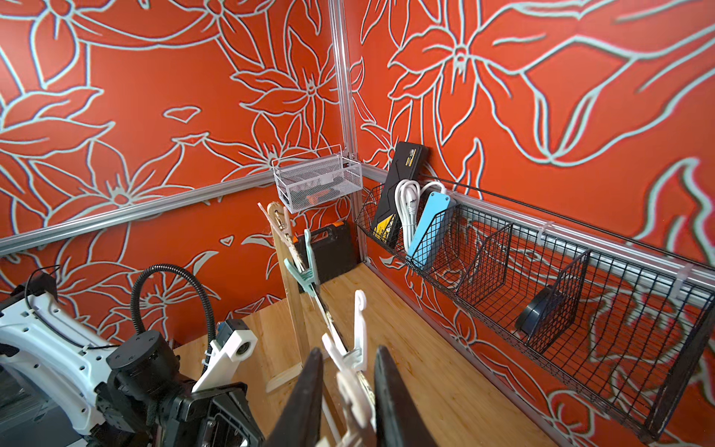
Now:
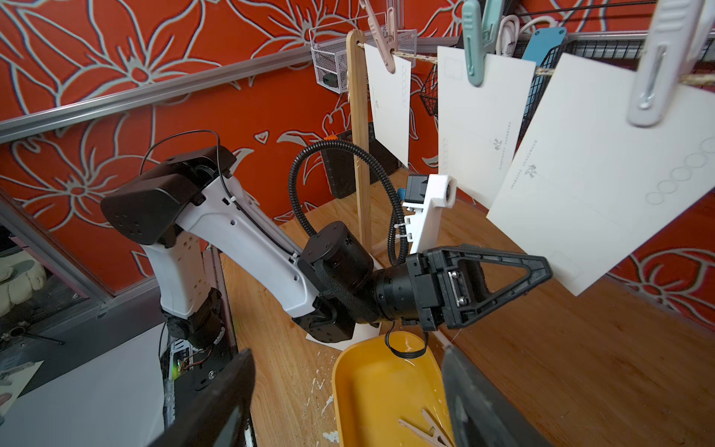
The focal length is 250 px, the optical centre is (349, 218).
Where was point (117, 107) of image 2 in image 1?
[97, 225]
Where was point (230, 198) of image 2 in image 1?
moved
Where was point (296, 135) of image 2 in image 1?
[260, 237]
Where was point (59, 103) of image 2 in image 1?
[47, 224]
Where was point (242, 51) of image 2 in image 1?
[214, 177]
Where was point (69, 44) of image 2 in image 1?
[66, 181]
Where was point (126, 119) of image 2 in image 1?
[103, 233]
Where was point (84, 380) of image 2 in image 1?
out of view
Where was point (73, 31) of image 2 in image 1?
[71, 172]
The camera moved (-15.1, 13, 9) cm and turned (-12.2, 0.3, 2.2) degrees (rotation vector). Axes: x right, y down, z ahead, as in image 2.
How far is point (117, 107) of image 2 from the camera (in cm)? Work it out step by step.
Same point in image 1: (97, 225)
Lens distortion: small, but non-square pixels can throw off triangulation
Depth ~ 53.0 cm
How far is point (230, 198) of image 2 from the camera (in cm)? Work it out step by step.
Same point in image 1: it moved, so can't triangulate
Depth ~ 28.3 cm
